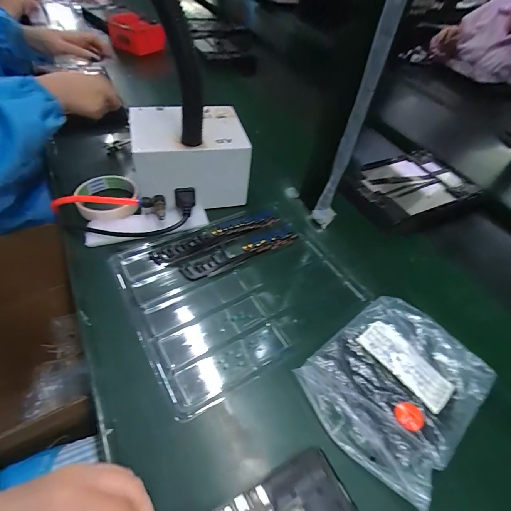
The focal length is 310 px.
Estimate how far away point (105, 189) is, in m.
0.444
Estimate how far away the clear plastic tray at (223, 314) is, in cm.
38.7
